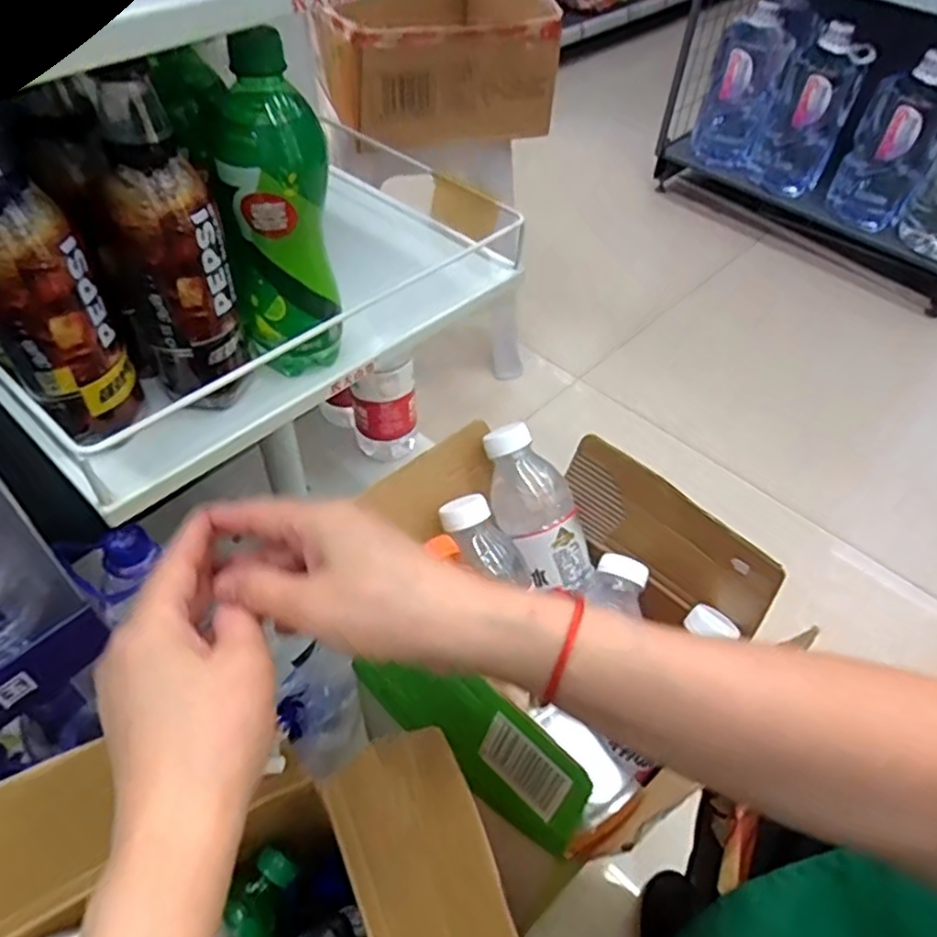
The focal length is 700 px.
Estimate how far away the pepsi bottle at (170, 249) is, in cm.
43.6
